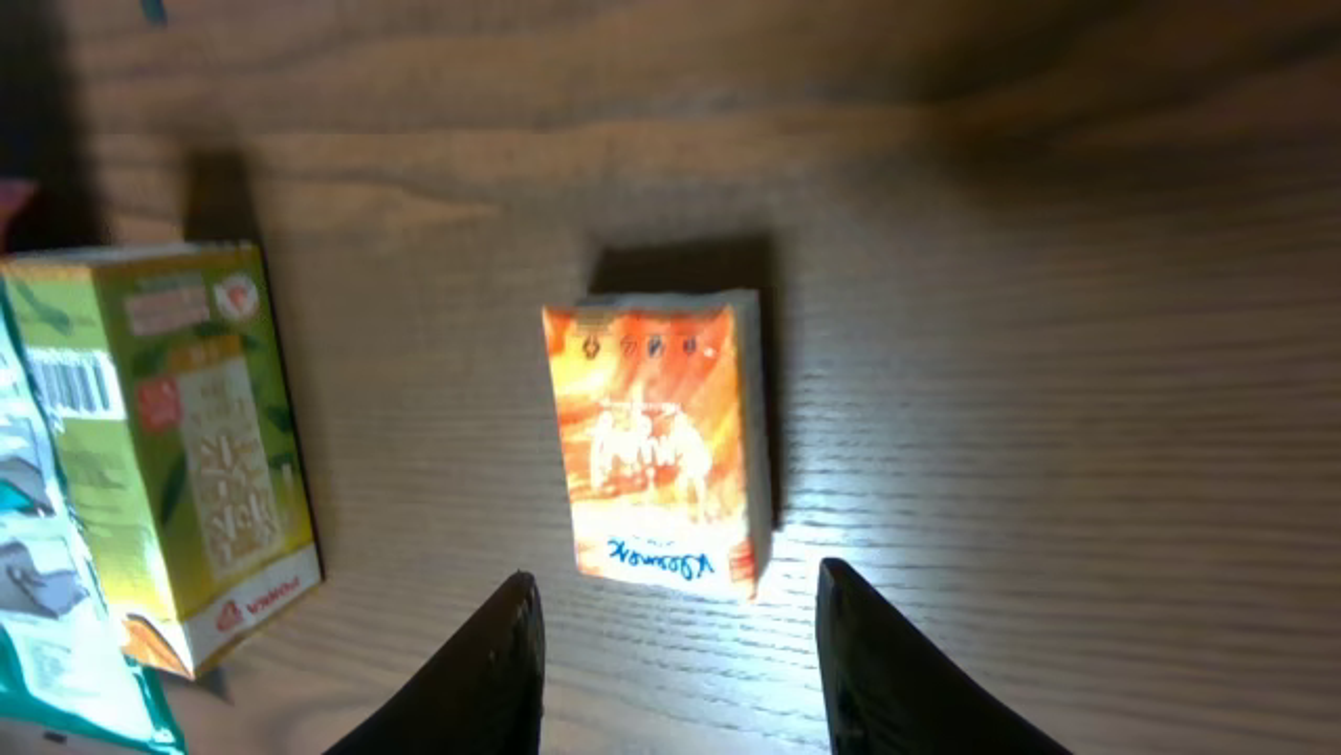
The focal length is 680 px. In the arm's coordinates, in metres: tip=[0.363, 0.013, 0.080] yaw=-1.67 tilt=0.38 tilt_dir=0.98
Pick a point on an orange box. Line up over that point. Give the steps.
Orange box: at (654, 355)
Going straight down, the gripper lands at: (767, 448)
Gap right in the picture ≈ -0.023 m
Gap up in the picture ≈ 0.024 m
Picture right, in the arm's axes = (cos(yaw), sin(yaw)) = (cos(-1.67), sin(-1.67)) = (-0.099, -0.995)
Picture up, in the arm's axes = (-sin(yaw), cos(yaw)) = (0.995, -0.099)
Move = gap right * picture right + gap up * picture up = -0.023 * (-0.099, -0.995) + 0.024 * (0.995, -0.099) = (0.026, 0.021) m
Target = tip + move = (0.363, 0.013) + (0.026, 0.021) = (0.389, 0.034) m
Distance to move = sqrt(0.026^2 + 0.021^2) = 0.033 m
Lined up to begin with (within 0.02 m)? 0.033 >= 0.02, so no
